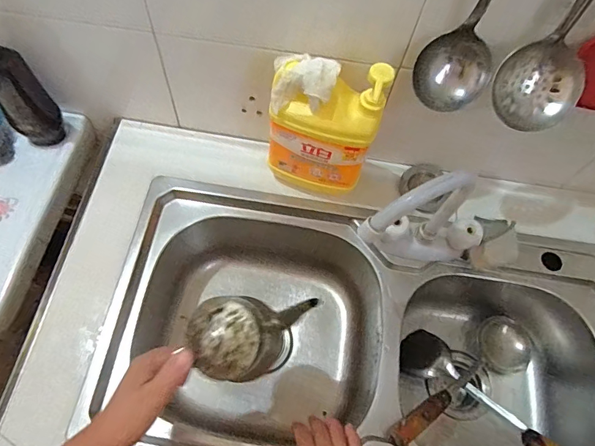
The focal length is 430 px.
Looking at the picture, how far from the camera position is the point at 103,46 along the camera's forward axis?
760 mm

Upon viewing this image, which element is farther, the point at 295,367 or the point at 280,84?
the point at 295,367

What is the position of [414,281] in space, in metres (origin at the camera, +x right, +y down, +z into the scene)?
(0.176, 0.089, 0.669)

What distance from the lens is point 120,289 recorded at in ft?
2.011

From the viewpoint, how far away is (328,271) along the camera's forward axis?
799 millimetres

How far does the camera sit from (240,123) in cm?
70.9

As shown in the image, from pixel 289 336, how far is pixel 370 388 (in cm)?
20.9

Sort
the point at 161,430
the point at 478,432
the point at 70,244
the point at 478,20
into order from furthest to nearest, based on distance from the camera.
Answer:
the point at 478,432 → the point at 70,244 → the point at 161,430 → the point at 478,20

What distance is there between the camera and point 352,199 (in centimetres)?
74.6

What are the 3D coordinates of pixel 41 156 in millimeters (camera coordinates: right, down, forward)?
(-449, -117, 726)

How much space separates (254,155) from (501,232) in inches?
16.09

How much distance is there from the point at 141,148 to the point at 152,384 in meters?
0.434

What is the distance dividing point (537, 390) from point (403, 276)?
30.6 cm

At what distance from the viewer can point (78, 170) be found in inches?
30.41

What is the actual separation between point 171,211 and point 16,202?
26.0 centimetres

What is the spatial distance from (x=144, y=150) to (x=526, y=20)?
56.0 centimetres

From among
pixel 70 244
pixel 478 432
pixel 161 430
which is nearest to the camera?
pixel 161 430

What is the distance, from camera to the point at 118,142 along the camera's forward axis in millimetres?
704

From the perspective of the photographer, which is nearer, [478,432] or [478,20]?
[478,20]

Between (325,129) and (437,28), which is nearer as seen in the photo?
(437,28)

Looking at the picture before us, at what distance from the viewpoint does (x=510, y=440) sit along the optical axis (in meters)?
0.705

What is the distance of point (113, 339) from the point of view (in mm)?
582

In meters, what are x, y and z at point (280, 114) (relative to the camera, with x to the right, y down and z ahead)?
(-0.024, -0.143, 0.562)
